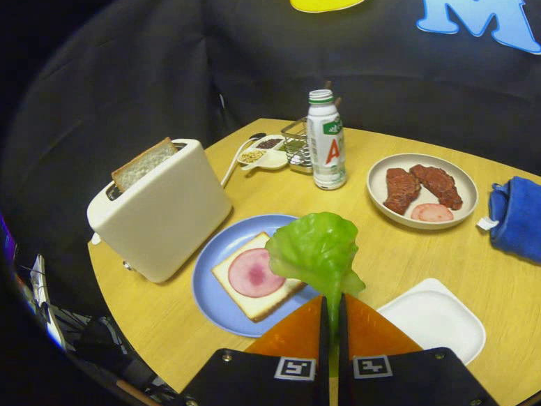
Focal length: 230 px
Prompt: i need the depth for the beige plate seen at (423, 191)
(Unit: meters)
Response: Roughly 0.326 meters from the viewpoint.

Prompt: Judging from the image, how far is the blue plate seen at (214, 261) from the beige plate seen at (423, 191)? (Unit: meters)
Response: 0.375 meters

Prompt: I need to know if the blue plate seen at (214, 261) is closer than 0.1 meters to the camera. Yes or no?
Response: No.

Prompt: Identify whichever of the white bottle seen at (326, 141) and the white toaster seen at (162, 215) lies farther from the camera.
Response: Looks like the white bottle.

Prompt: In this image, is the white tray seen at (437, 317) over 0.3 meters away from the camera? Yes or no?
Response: No.

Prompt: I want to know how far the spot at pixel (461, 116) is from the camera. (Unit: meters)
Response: 0.378 meters from the camera.

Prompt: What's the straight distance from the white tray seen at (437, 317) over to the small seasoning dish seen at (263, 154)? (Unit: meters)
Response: Somewhere around 0.520 meters.

